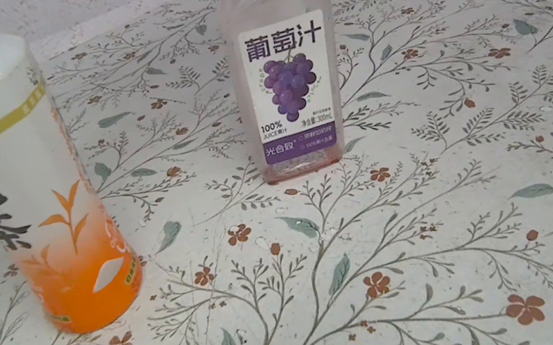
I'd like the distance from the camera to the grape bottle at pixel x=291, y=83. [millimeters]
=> 292
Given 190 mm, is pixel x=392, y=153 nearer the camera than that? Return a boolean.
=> false
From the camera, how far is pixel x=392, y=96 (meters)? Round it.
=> 0.39
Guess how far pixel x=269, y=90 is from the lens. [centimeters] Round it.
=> 29
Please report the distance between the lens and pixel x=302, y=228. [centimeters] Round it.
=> 30
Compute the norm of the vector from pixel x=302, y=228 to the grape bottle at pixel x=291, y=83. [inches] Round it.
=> 3
